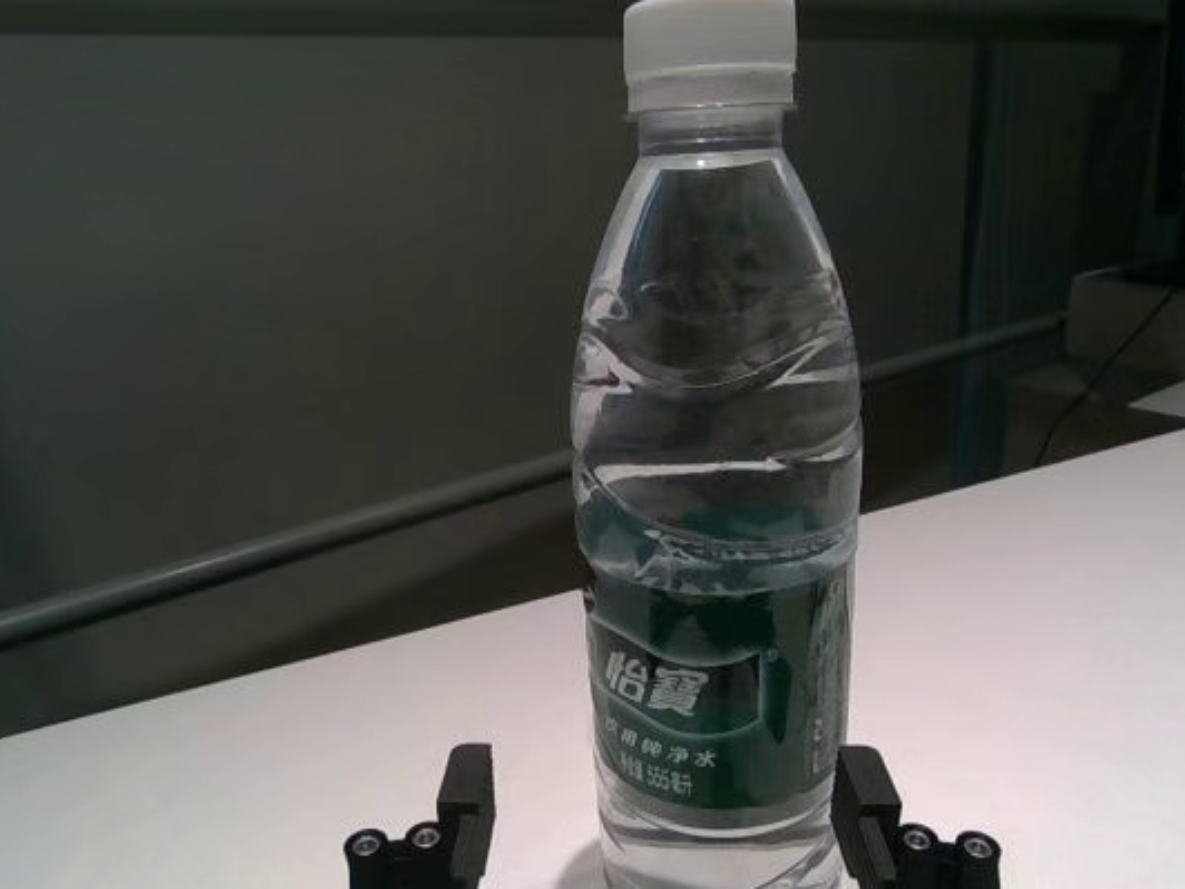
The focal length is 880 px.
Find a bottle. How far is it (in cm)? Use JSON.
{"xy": [718, 435], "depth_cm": 16.4}
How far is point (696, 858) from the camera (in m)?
0.20
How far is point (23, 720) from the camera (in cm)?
75.8
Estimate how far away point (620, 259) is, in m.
0.17
